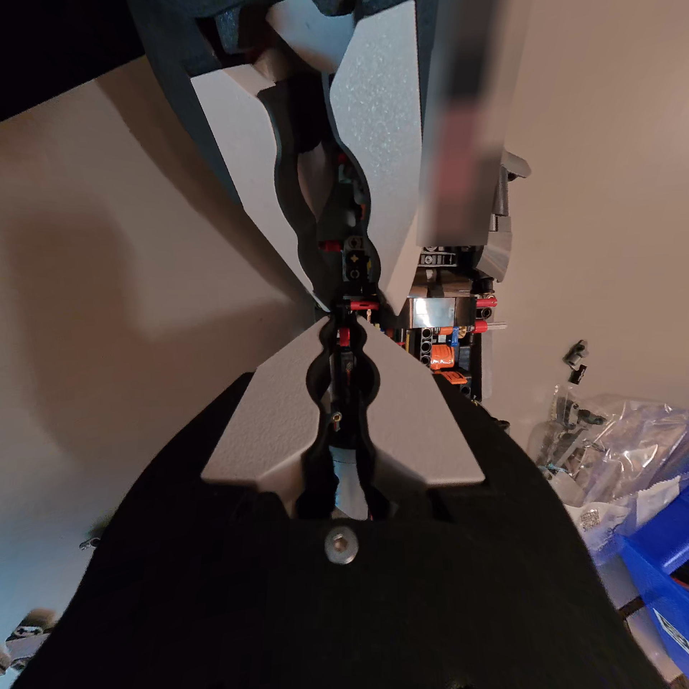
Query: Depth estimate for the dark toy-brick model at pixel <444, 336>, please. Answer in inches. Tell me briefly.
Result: Estimated at 6.6 inches.
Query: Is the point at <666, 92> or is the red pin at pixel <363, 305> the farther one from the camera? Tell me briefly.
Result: The point at <666, 92>, by depth.
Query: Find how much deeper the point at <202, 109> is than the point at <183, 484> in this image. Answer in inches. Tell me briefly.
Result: 1.3 inches farther.
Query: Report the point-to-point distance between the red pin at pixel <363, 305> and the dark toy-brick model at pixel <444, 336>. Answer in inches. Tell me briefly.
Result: 2.0 inches or so.
